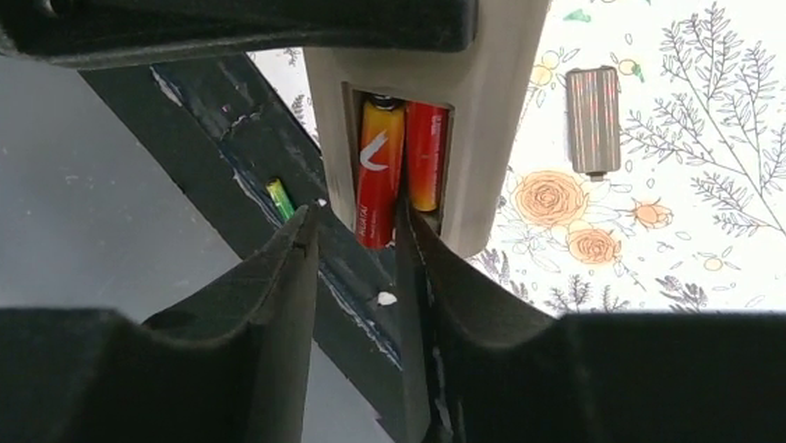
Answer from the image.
Q: Check the distance from my fingertips to the green battery at pixel (275, 189). Use mm.
A: 233 mm
Q: What's the horizontal offset of the red-orange battery at pixel (381, 140) from the tool tip in this view? Use mm.
A: right by 6 mm
Q: How far does the camera sit from the red-orange battery at pixel (381, 140)? Use mm.
A: 123 mm
